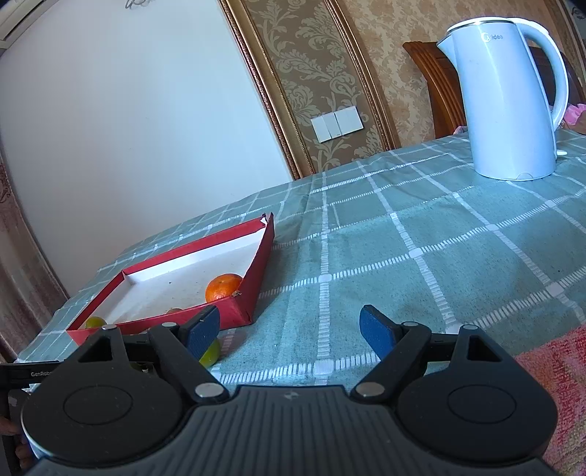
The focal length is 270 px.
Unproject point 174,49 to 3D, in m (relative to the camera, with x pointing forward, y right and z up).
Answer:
(0.769, -0.436, 0.733)

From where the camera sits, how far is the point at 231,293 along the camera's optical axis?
0.247 metres

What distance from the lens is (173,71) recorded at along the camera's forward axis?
804 millimetres

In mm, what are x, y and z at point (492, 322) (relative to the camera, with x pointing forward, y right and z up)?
(136, 130, -50)

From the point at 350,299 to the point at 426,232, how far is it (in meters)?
0.117

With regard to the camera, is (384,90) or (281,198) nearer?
(281,198)

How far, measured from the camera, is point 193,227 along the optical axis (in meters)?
0.703

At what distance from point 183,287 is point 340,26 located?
0.994 m

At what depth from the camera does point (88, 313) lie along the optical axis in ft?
1.152

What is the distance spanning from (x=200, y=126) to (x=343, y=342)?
0.944 m

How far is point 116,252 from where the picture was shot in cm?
99.6

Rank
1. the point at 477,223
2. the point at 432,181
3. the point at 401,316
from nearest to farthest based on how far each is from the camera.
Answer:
the point at 401,316
the point at 477,223
the point at 432,181

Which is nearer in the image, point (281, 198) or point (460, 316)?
point (460, 316)

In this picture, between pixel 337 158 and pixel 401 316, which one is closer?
pixel 401 316

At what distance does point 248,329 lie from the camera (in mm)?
235

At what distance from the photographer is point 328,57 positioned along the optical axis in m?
0.795

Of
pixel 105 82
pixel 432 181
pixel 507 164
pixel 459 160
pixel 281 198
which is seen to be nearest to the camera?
pixel 507 164

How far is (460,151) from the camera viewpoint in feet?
1.502

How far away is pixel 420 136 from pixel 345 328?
1.065m

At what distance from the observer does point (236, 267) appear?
1.175 ft

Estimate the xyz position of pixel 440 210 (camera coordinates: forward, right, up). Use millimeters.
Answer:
(290, 178, 40)

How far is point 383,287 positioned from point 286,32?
0.939m

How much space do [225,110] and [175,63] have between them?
0.287 meters
